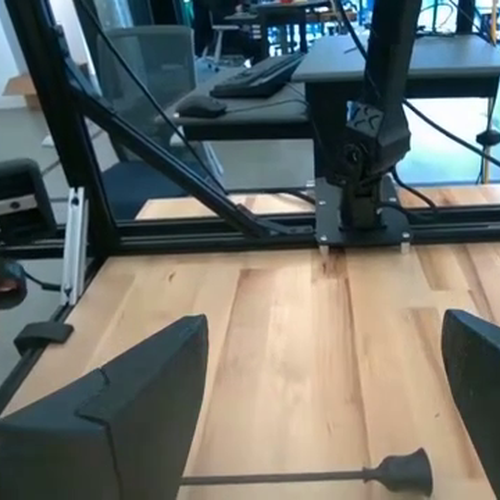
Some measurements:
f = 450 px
Check the distance from my fingertips to the stem seen at (304, 477). (in millimeters) Tell me briefly.
Estimated at 278 millimeters.

